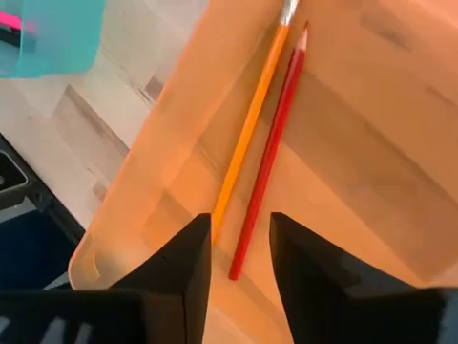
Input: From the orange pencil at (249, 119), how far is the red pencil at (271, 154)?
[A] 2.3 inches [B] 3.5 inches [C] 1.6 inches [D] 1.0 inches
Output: D
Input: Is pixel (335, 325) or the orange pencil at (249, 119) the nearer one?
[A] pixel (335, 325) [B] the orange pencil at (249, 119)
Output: A
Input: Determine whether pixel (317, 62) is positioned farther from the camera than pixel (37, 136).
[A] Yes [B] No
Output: B
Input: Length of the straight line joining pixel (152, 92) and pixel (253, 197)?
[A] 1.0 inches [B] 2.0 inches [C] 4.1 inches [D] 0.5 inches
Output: C
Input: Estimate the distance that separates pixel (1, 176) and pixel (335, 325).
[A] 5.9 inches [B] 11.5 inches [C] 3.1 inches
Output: B
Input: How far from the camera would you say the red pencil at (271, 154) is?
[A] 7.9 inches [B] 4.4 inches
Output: A
